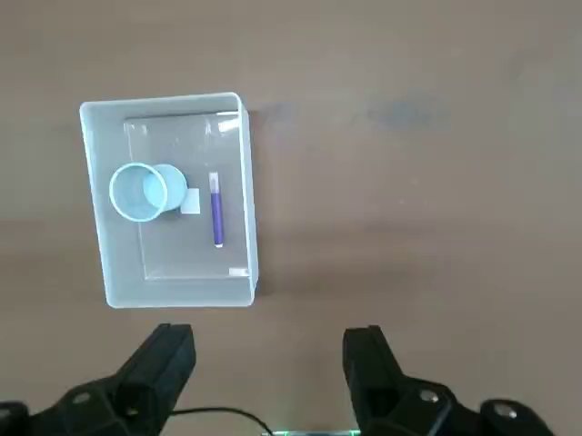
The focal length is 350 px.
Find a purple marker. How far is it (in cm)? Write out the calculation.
Pixel: (217, 209)
Edges: (214, 173), (219, 247)
Span in pixels = sqrt((219 - 214)^2 + (247 - 173)^2) = 74 px
Physical span: about 13.2 cm
Distance from the camera = focal length * physical span / span in pixels = 350 * 13.2 / 74 = 62.4 cm
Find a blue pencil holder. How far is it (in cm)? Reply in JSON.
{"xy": [138, 192], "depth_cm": 58.3}
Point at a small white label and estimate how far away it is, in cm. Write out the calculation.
Pixel: (190, 202)
Edges: (190, 189), (190, 213)
Span in pixels = 213 - 189 = 24 px
Physical span: about 4.4 cm
Distance from the camera = focal length * physical span / span in pixels = 350 * 4.4 / 24 = 64.2 cm
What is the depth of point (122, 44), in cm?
58.8
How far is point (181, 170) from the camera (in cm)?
61.9
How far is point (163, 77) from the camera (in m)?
0.593
